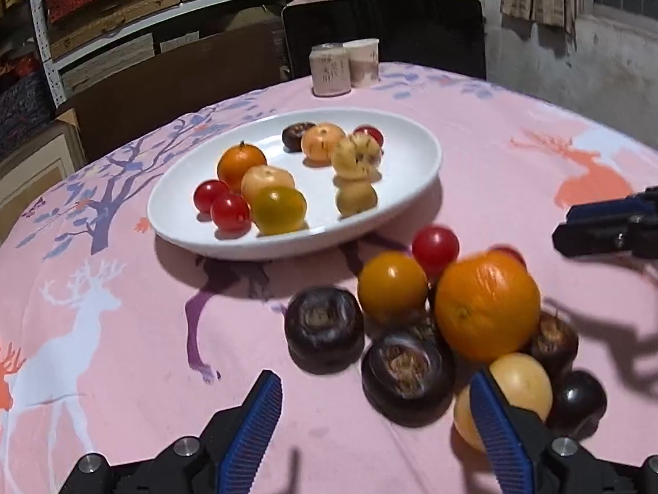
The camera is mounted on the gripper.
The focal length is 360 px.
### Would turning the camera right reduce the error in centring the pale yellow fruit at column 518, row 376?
yes

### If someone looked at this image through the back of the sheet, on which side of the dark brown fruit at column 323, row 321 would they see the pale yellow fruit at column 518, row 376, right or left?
left

